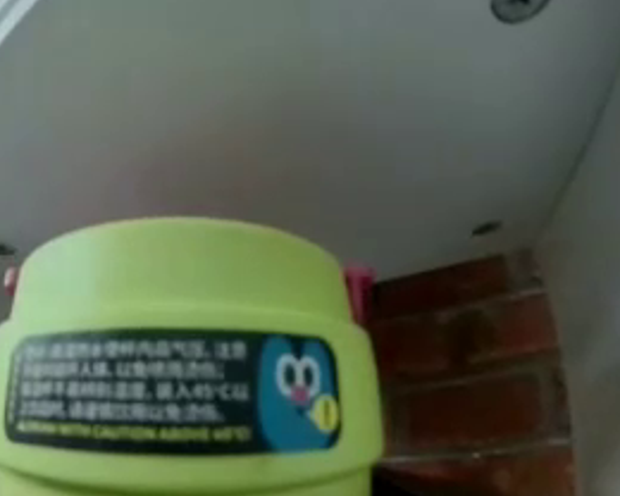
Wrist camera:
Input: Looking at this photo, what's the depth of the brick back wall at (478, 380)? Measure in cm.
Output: 28.1 cm
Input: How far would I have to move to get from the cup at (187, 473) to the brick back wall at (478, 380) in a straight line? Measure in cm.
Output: 28.0 cm
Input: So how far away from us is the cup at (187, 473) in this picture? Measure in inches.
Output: 2.1 in
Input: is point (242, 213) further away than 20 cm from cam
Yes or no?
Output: no
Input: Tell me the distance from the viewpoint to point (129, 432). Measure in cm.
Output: 5.4 cm
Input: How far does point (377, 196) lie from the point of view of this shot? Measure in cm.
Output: 13.9 cm
